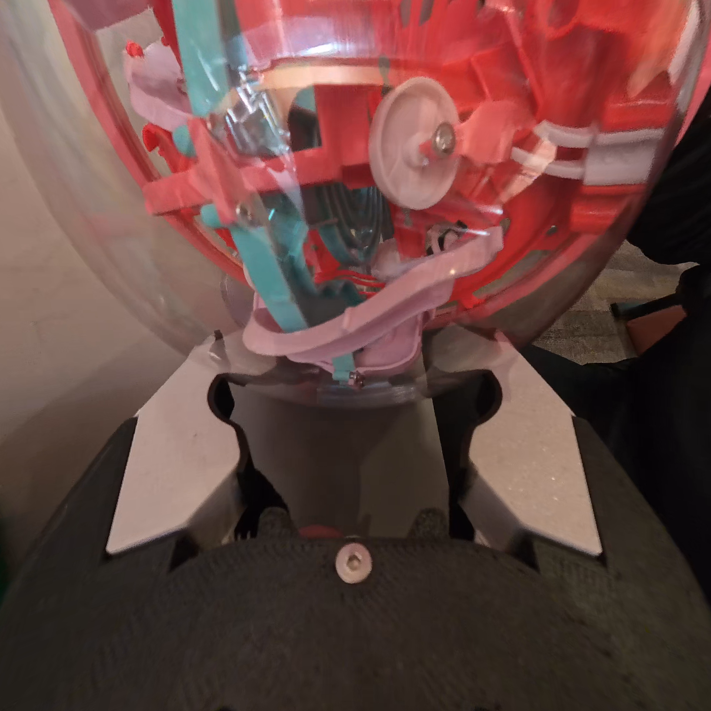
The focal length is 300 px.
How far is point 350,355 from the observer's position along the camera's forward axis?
0.273 feet

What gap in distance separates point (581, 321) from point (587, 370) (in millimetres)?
1373

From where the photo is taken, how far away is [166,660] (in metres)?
0.040

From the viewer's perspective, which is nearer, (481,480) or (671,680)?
(671,680)

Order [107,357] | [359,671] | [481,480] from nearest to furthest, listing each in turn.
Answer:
1. [359,671]
2. [481,480]
3. [107,357]

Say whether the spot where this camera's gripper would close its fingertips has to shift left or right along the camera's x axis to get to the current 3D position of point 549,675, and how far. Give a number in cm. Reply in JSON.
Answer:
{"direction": "right", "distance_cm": 2.5}

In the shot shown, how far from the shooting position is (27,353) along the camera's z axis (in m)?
0.146

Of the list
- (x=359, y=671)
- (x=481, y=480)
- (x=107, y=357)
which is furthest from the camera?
(x=107, y=357)

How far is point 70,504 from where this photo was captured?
0.061m

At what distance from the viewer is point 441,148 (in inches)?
2.10

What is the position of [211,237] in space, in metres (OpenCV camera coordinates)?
(-0.033, -0.027, 0.069)

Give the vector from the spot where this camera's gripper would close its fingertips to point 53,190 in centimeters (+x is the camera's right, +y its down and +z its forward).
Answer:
(-17.0, -7.7, 1.6)

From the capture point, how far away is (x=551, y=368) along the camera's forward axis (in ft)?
1.179

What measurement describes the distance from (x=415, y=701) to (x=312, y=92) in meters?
0.086

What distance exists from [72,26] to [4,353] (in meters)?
0.165

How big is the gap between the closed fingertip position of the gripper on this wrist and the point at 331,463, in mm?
90

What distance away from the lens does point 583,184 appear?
0.209 feet

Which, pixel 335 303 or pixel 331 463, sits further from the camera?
pixel 331 463

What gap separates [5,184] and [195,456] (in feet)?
0.688

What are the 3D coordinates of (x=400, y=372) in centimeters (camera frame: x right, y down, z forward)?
(1.3, 0.5, 8.9)

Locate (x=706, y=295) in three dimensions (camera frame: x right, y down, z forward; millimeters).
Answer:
(341, -58, 290)

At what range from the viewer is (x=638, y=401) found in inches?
10.11

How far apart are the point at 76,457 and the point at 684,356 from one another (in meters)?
0.404

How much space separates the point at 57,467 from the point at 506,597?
18.9 cm

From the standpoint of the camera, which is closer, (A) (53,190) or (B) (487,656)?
(B) (487,656)

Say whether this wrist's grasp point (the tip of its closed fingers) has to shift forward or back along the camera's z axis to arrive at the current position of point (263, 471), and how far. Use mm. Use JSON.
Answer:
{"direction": "forward", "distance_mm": 19}

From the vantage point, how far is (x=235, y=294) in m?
0.075
